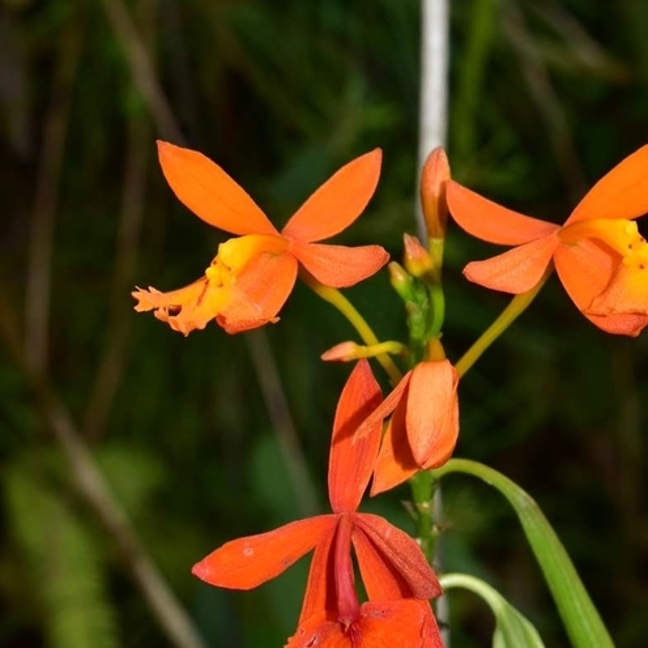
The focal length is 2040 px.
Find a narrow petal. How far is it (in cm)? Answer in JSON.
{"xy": [353, 439], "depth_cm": 19.5}
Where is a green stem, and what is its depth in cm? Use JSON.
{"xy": [353, 320], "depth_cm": 19.9}
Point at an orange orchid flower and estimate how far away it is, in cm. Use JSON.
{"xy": [335, 578], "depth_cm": 20.3}
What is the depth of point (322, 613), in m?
0.206
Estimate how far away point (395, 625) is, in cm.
19.4
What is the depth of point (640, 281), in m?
0.197
